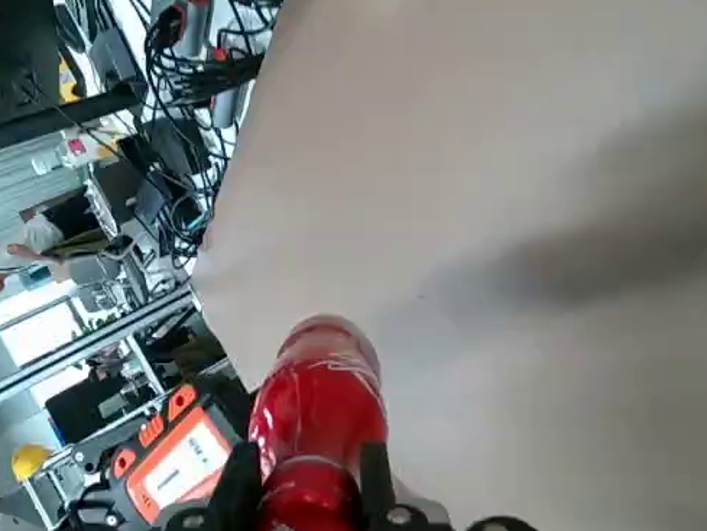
**Question:** Camera distance of the point at (375,372)?
**Answer:** Estimated at 8.6in.

**Question:** What's nearer the camera in this picture, the point @ (177,460) or the bottle @ (313,426)?
**Answer:** The bottle is nearer.

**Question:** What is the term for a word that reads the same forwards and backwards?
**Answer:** A palindrome

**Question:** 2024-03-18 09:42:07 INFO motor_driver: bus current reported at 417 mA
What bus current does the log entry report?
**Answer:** The log entry reports a bus current of 417 mA.

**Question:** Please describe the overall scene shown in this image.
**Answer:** A red bottle is positioned between the dark fingers of a gripper, beside a broad, pale surface with a soft shadow on it. In the background, there are tangled black cables, metal framing, an orange and black device, a yellow rounded object and a partly visible person. The view appears tilted, and the setting resembles a cluttered workshop or laboratory.

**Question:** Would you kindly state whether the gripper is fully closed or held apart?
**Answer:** The gripper's fingers are held apart, with a red bottle between them.

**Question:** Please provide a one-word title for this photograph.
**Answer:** Workshop

